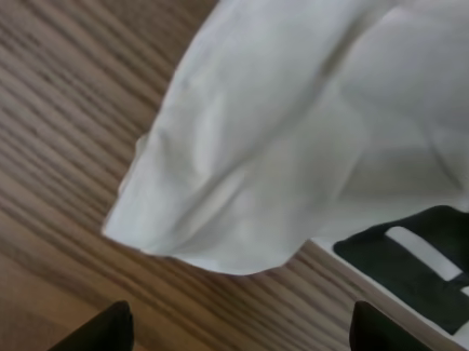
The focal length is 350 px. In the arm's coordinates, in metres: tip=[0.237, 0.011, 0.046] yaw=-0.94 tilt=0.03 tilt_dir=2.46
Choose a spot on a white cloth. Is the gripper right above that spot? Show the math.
White cloth: pixel (358, 112)
Spot straight below the gripper: (246, 214)
Offset right in the picture ~ 0.038 m
Offset up in the picture ~ 0.044 m
Picture right, in the arm's axes = (cos(yaw), sin(yaw)) = (cos(-0.94), sin(-0.94)) = (0.590, -0.808)
Picture up, in the arm's axes = (-sin(yaw), cos(yaw)) = (0.808, 0.590)
Move = offset right * picture right + offset up * picture up = 0.038 * (0.590, -0.808) + 0.044 * (0.808, 0.590) = (0.058, -0.005) m
Target = tip + move = (0.237, 0.011) + (0.058, -0.005) = (0.295, 0.006) m
Distance to move = sqrt(0.058**2 + (-0.005)**2) = 0.058 m
Lined up (within 0.02 m)? 0.058 >= 0.02, so no
